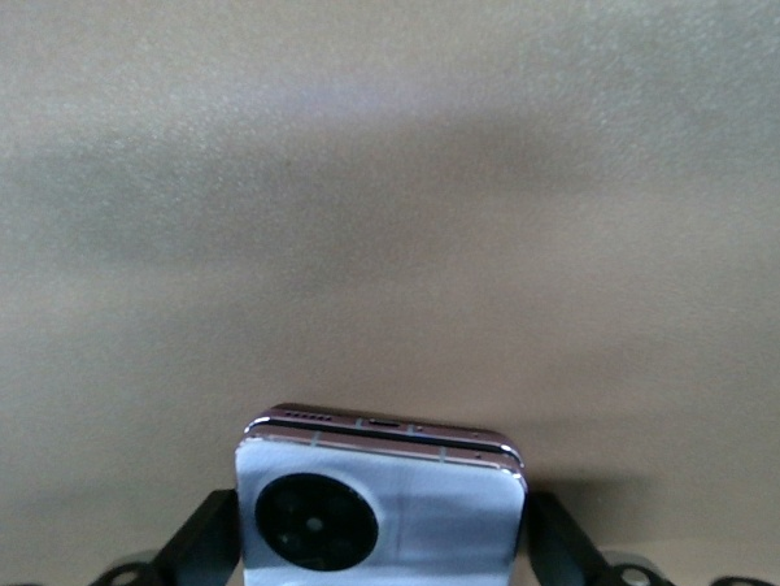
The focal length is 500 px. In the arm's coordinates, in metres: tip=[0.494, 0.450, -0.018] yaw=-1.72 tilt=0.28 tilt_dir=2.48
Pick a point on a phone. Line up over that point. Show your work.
Phone: pixel (379, 519)
Where the gripper would land: (385, 496)
Error right in the image ≈ 0.005 m
Error up in the image ≈ 0.019 m (measured in the arm's xy plane; from this camera angle, the point appears below the landing spot)
Image right, in the arm's axes = (cos(yaw), sin(yaw)) = (cos(-1.72), sin(-1.72)) = (-0.149, -0.989)
Image up, in the arm's axes = (-sin(yaw), cos(yaw)) = (0.989, -0.149)
Move = error right × image right + error up × image up = 0.005 × (-0.149, -0.989) + 0.019 × (0.989, -0.149) = (0.018, -0.008) m
Target = tip + move = (0.494, 0.450) + (0.018, -0.008) = (0.512, 0.442) m
Distance to move = √(0.018² + (-0.008)²) = 0.01970 m
Lined up before the move (within 0.02 m)? 0.01970 < 0.02, so yes
